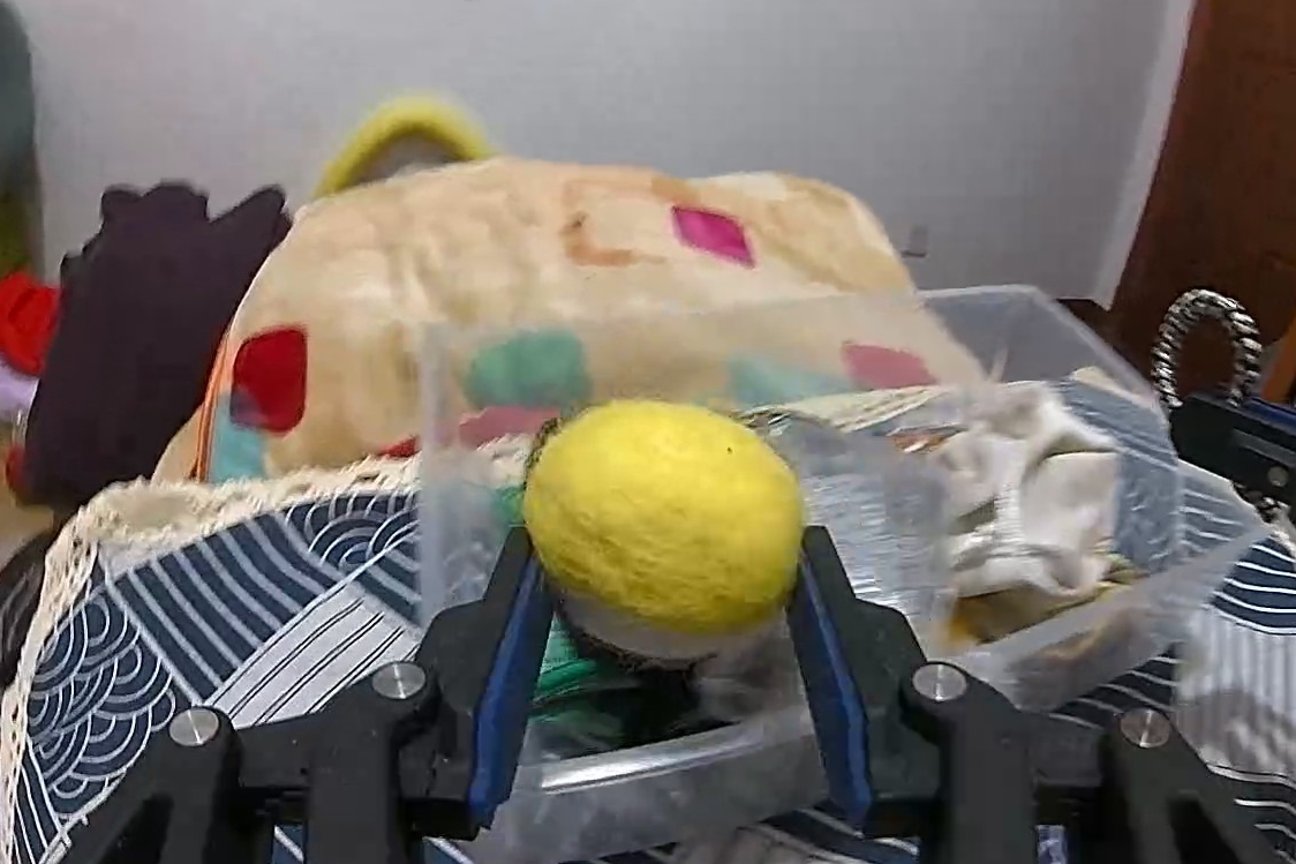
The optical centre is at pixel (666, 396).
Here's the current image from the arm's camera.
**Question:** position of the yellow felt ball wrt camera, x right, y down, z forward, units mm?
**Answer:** (-1, 20, 98)

